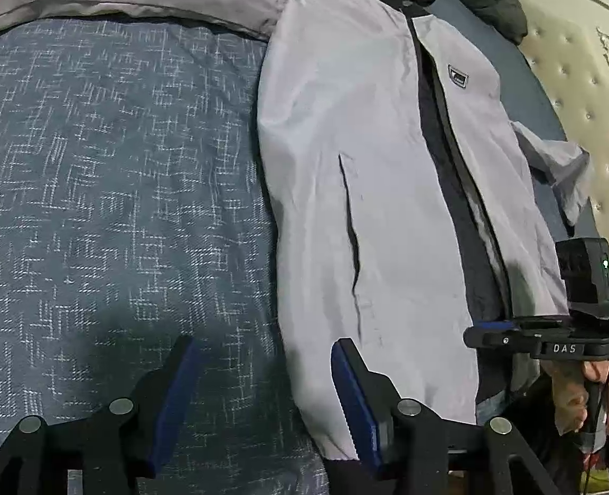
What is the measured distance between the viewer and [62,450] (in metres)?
0.052

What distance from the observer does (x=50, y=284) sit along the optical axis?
0.428 ft

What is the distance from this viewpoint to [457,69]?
1.358ft

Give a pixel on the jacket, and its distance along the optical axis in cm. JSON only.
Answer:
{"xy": [368, 192], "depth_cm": 24.6}

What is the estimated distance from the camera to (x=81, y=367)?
12.8cm

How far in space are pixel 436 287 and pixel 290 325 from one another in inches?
5.76

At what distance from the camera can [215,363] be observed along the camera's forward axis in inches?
6.45

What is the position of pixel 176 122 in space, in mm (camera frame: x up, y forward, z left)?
(84, 193, 83)

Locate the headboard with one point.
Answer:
(606, 119)

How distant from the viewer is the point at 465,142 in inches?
14.38

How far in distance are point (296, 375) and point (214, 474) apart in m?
0.075

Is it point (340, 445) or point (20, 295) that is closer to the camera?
point (20, 295)

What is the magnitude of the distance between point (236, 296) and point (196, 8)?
0.225m

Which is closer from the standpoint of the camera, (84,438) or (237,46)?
(84,438)

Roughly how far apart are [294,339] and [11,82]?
0.857 ft

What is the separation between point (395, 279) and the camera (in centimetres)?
23.8

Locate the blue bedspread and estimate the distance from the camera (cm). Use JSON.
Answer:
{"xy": [51, 192], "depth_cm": 14.1}

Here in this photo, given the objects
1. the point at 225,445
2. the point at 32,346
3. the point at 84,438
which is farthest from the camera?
the point at 225,445

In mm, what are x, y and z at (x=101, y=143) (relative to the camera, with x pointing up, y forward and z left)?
(65, 163, 121)

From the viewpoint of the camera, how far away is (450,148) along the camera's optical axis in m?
0.346
